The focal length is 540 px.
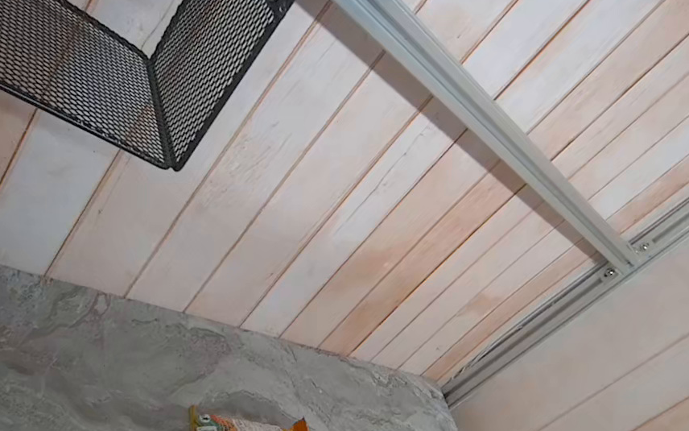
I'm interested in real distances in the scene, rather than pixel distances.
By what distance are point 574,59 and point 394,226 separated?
249mm

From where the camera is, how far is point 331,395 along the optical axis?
2.271ft

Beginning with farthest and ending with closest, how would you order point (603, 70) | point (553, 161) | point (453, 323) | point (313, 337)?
point (453, 323) > point (313, 337) > point (553, 161) > point (603, 70)

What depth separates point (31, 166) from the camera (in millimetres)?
456

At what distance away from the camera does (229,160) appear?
51.8 centimetres

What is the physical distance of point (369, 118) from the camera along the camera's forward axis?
1.781ft

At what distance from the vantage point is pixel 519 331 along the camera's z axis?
885 millimetres

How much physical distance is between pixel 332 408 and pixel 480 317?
299 millimetres

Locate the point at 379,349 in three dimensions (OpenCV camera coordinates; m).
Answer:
(0.054, 0.194, 0.807)

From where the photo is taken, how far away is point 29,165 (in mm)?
455

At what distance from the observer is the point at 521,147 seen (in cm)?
59.1

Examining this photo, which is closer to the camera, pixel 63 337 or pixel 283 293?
pixel 63 337

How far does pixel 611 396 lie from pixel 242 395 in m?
0.563

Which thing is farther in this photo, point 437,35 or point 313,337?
point 313,337

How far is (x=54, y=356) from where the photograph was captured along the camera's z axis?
1.538ft

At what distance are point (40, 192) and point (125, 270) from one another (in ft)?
0.363

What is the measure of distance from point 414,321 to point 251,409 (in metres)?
0.300

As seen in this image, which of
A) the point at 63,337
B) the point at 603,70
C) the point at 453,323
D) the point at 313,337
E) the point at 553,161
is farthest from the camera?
the point at 453,323

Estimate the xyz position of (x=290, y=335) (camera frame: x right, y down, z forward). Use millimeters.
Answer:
(-72, 152, 709)

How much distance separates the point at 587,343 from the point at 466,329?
19.4cm

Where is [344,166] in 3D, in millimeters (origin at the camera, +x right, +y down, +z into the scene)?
(0, -42, 567)

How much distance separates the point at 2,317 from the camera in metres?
0.463

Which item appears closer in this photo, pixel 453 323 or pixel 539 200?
pixel 539 200
